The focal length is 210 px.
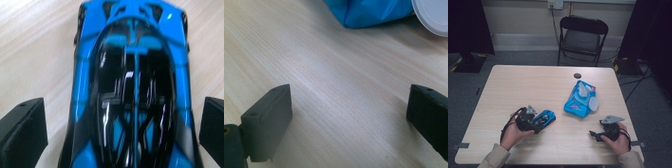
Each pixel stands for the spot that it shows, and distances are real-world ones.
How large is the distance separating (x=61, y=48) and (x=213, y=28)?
113mm

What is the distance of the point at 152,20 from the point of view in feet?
0.338

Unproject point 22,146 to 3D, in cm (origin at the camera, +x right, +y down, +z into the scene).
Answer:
(-3.1, 2.2, 7.0)

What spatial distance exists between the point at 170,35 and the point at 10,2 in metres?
0.126

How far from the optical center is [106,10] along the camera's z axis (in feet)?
0.346

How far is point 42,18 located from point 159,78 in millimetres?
107

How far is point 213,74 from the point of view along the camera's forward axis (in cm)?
14.2

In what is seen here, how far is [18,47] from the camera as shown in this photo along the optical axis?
142mm

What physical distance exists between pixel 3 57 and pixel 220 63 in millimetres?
150

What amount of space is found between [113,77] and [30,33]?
90 millimetres

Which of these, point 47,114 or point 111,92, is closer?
point 111,92

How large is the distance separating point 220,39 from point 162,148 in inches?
4.39

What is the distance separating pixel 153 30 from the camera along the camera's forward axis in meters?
0.099

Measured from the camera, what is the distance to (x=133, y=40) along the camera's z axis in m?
0.095

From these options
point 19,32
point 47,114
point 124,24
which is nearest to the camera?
point 124,24

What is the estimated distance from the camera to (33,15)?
0.504 feet

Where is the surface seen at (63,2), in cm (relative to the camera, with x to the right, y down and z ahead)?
(-3.8, -6.3, 16.0)

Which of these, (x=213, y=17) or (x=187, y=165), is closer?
(x=187, y=165)

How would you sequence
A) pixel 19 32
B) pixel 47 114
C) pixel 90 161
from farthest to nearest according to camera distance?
pixel 19 32 → pixel 47 114 → pixel 90 161

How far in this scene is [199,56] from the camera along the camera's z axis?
148 mm

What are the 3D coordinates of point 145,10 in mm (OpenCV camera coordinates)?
(17, -36, 106)

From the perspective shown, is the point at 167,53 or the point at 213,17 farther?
the point at 213,17

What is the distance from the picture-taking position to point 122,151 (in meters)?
0.077
